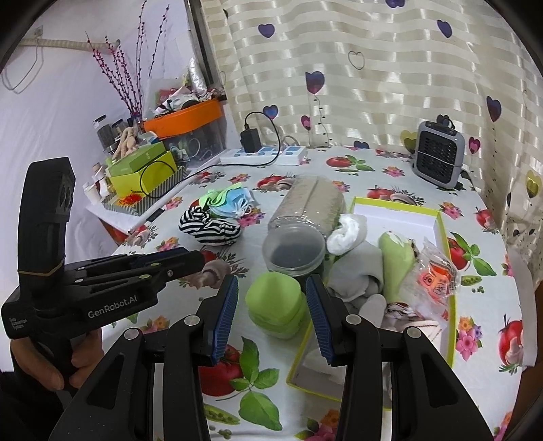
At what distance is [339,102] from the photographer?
18.12 inches

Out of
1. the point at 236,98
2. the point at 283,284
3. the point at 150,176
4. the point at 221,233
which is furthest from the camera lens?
the point at 236,98

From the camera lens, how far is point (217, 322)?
78mm

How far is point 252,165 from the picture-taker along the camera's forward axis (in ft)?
1.87

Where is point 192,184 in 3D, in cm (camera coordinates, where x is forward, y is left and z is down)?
(56.0, 22.3, -12.4)

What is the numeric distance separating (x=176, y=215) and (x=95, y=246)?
91.3 centimetres

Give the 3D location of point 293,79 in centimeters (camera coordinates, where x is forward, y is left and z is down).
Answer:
(46.9, -6.4, -41.1)

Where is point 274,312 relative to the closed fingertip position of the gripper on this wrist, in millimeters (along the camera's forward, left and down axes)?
(41, -2, 37)

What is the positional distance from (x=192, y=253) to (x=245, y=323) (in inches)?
4.45

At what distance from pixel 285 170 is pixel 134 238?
0.40m

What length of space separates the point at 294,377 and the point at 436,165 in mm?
460

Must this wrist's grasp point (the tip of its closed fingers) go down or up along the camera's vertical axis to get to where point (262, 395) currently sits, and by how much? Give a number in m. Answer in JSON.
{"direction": "down", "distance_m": 0.129}

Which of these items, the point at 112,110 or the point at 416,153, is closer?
the point at 416,153

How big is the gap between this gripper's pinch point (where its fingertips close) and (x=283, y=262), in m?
0.08

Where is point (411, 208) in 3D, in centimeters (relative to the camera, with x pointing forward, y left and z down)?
(27.2, -22.1, -3.0)

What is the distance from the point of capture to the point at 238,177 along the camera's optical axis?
52.9 cm

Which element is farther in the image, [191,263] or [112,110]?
[112,110]

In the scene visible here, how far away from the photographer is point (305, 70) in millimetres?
432

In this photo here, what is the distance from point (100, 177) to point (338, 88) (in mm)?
963

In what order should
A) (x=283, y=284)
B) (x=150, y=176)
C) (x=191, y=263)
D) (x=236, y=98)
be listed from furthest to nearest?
(x=236, y=98), (x=150, y=176), (x=283, y=284), (x=191, y=263)

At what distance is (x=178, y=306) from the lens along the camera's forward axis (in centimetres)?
25.8

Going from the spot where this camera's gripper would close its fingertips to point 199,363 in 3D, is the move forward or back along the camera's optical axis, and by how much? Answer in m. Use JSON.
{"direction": "back", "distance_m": 0.063}

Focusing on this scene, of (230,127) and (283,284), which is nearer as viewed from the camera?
(283,284)

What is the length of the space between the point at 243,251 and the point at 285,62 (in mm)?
513

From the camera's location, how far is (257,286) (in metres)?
0.19

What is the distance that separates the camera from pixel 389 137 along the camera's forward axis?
47.0cm

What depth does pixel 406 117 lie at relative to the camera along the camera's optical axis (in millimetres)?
403
